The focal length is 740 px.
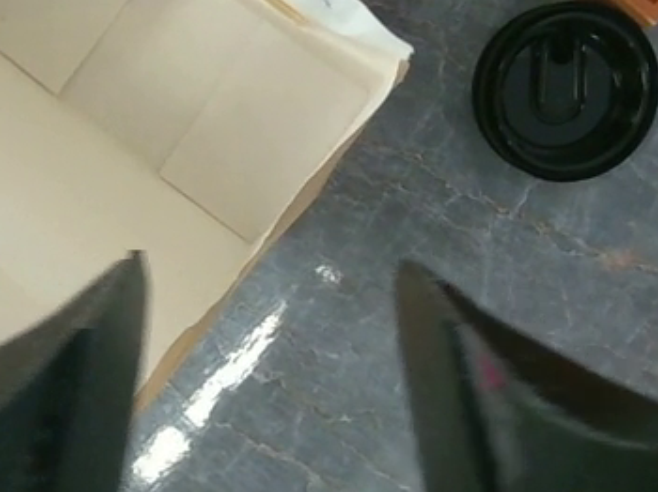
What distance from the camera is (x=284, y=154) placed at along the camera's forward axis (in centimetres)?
41.3

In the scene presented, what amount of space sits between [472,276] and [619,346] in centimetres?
9.0

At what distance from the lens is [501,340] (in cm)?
10.3

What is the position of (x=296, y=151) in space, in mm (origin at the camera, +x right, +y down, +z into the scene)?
(-19, -54, 412)

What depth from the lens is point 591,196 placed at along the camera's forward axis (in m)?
0.412

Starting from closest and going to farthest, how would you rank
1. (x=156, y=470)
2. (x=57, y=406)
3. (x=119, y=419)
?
1. (x=57, y=406)
2. (x=119, y=419)
3. (x=156, y=470)

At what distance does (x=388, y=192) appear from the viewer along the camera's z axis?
0.415 metres

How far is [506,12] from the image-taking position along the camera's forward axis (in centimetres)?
39.5

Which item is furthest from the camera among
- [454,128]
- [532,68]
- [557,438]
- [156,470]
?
[156,470]

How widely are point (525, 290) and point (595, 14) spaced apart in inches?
6.04

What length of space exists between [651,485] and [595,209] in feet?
1.257

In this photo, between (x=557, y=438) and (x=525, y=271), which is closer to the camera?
(x=557, y=438)

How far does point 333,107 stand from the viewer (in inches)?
16.01

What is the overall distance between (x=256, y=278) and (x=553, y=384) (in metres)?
0.346

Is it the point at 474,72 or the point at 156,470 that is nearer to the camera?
the point at 474,72

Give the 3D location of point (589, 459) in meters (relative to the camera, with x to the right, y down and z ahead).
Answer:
(0.021, 0.017, 0.062)

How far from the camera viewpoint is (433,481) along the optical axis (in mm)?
124

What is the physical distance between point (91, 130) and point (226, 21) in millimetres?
97

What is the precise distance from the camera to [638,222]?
41.4 centimetres

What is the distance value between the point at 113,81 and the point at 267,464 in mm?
242

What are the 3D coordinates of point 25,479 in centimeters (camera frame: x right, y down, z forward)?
(-3.3, 2.5, 8.0)

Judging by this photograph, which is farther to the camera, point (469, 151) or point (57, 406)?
point (469, 151)

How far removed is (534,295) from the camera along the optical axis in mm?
423
